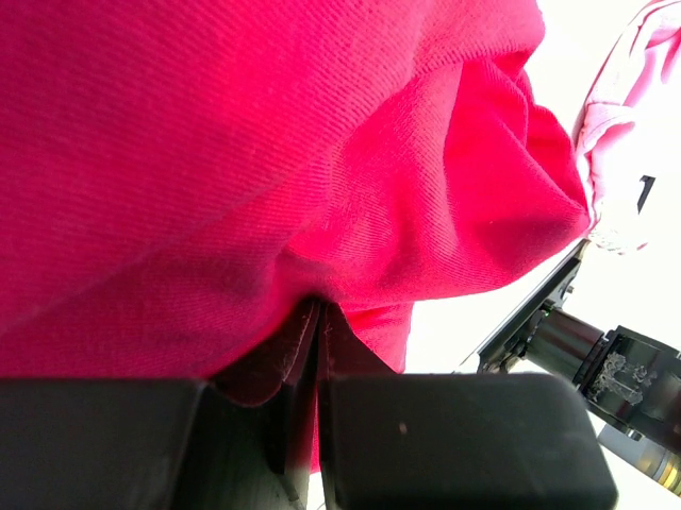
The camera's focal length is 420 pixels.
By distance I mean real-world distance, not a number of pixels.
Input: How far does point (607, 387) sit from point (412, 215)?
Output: It's about 34 centimetres.
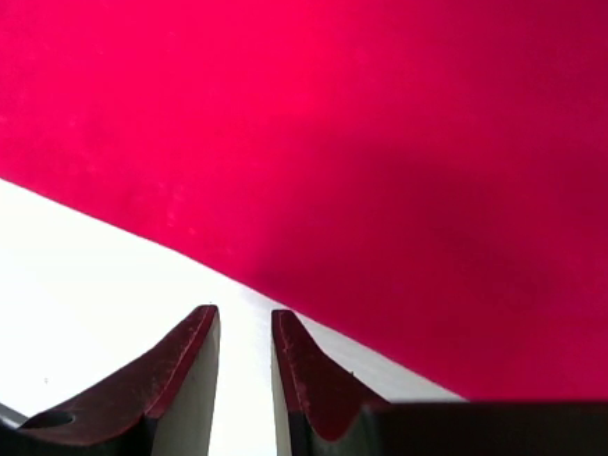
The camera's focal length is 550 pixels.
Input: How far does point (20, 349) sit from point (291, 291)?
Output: It's about 14 centimetres.
